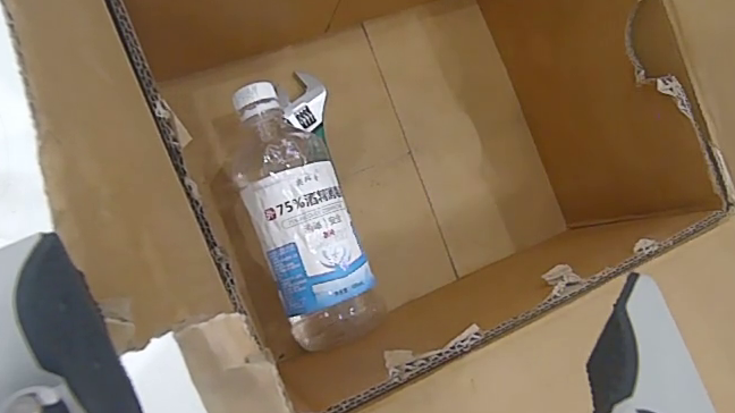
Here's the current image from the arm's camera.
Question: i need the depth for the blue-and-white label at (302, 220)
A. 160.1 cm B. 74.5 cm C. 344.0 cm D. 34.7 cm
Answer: D.

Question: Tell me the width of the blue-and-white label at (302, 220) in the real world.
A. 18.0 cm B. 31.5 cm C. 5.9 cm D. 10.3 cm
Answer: C.

